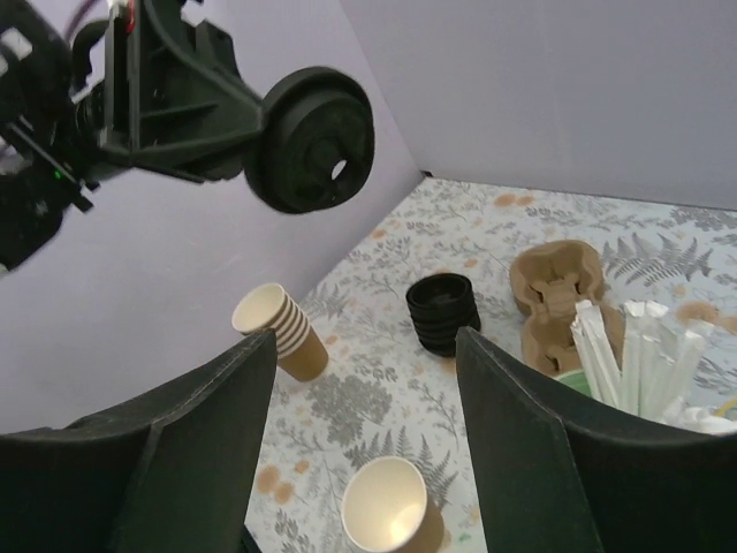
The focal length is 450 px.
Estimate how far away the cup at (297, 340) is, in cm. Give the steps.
Real size ≈ 16.5 cm
Endpoints: (244, 296), (326, 364)
Size in the image = sqrt((326 - 244)^2 + (364 - 296)^2) = 107 px
Depth = focal length * real size / size in the image = 450 * 16.5 / 107 = 69.4 cm
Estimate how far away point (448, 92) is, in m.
0.823
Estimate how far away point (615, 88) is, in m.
0.608
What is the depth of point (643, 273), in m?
0.582
